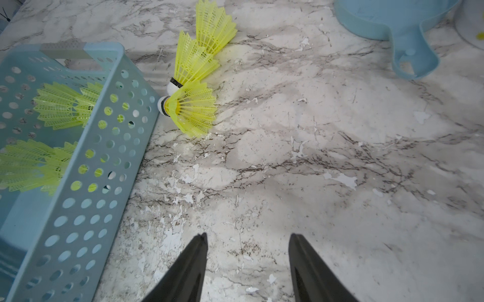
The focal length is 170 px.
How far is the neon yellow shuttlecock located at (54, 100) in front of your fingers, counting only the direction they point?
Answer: 6.7 in.
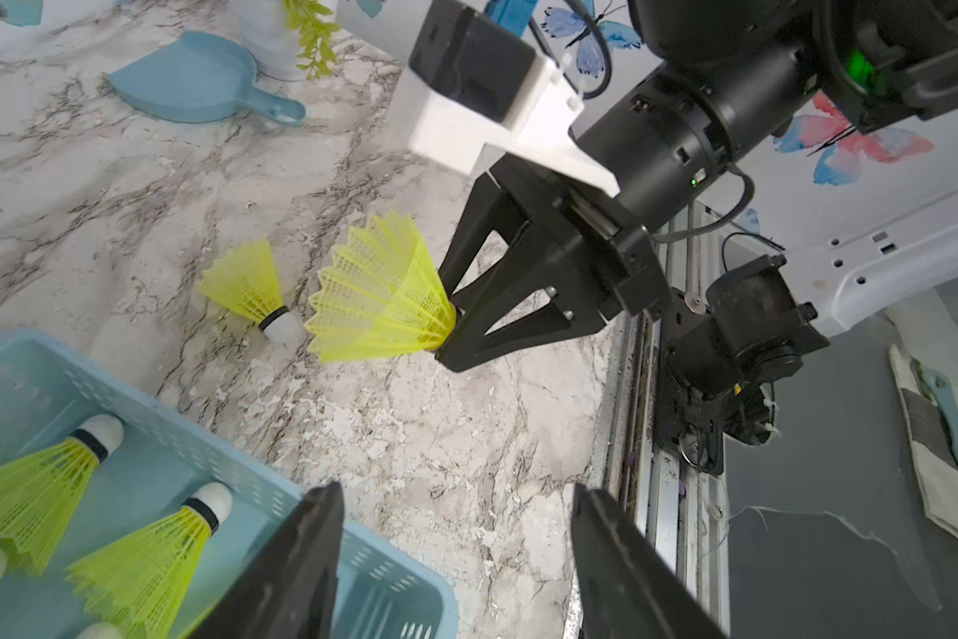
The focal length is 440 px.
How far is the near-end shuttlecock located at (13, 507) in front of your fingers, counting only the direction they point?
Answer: 3.5 in.
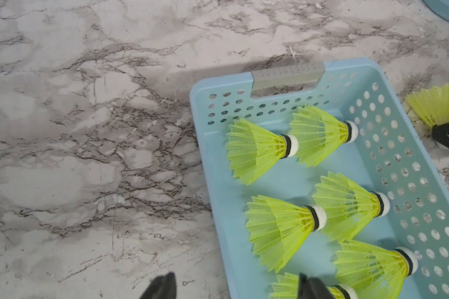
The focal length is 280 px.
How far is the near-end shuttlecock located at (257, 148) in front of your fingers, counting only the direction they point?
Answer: 7.5 in.
